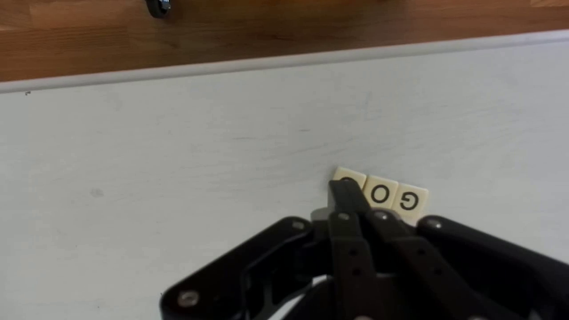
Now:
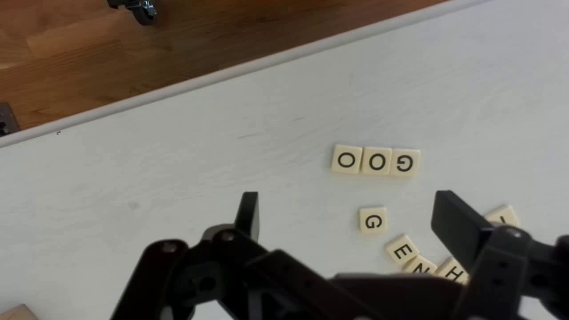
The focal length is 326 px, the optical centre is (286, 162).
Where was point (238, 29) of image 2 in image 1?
[249, 41]
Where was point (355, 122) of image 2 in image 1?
[364, 146]
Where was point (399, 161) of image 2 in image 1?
[404, 197]
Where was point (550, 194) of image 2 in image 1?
hidden
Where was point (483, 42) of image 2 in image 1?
[514, 87]
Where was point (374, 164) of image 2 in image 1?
[376, 196]
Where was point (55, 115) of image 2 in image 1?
hidden
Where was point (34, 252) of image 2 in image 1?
out of view
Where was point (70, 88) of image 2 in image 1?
[64, 64]
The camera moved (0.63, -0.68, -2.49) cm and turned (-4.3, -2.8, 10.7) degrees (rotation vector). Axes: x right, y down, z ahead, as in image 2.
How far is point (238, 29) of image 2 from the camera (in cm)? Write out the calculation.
Match in image 1: (249, 41)
Lens distortion: small
With the camera's turn undone = (249, 41) rotated by (4.3, 2.8, -10.7) degrees = (239, 21)
Shift in y = 21 − 29 = -8 px, too small to triangulate
Depth by eye ≈ 76.0 cm
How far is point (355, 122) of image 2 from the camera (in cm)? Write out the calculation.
Match in image 1: (364, 146)
Lens distortion: small
With the camera's turn undone = (364, 146) rotated by (4.3, 2.8, -10.7) degrees = (375, 105)
Shift in x = 375 − 355 = 20 px
Pixels from centre = 375 − 286 = 89 px
Depth = (focal length × move right − pixels from centre × move ahead) / shift = (326 × 0.63 − 89 × (-2.49)) / 20 = (205.38 − (-221.61)) / 20 = 426.99 / 20 = 21.3 cm
